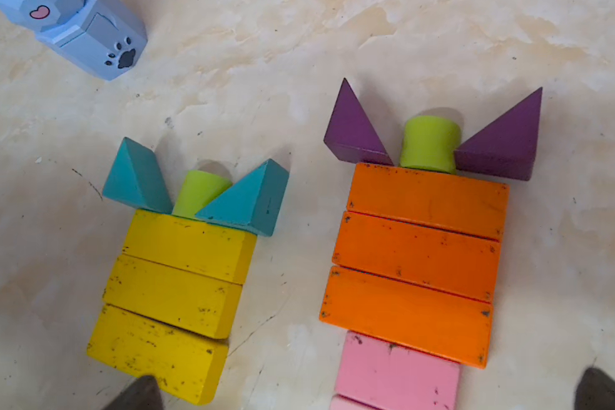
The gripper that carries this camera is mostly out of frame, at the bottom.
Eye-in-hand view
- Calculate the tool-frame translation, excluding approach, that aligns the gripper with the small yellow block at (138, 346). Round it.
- Go 14 centimeters left and 12 centimeters down.
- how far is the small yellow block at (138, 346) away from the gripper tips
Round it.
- I estimate 22 centimeters.
